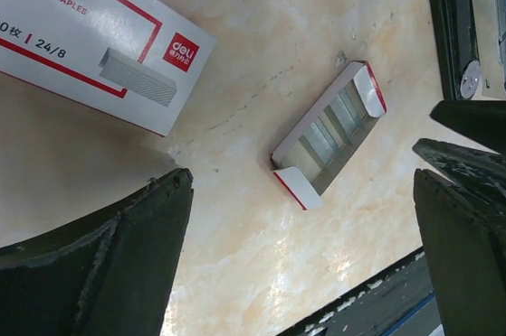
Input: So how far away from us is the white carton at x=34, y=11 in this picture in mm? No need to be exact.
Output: The white carton at x=34, y=11 sits 98mm from the camera.
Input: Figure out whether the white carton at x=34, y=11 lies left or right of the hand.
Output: Relative to the gripper, the white carton at x=34, y=11 is on the left.
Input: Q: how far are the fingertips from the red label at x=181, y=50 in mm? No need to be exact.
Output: From the end effector fingertips to the red label at x=181, y=50 it is 64mm.
